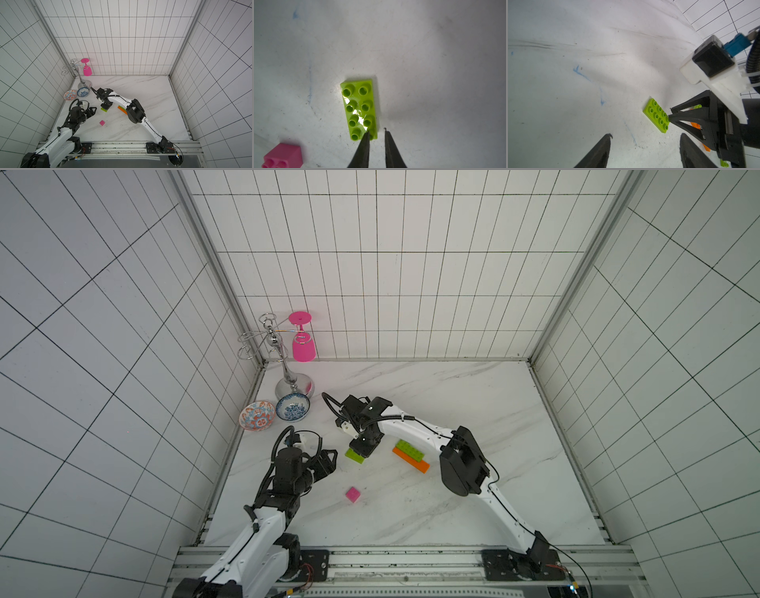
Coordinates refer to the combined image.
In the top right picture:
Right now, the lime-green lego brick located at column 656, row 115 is ninety-six millimetres from the gripper tips.
